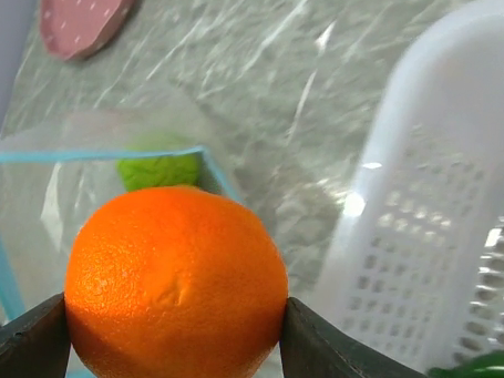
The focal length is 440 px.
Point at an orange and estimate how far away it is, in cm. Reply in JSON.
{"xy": [175, 289], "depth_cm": 11.9}
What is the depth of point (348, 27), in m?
0.321
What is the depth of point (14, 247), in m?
0.227
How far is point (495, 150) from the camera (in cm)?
23.4
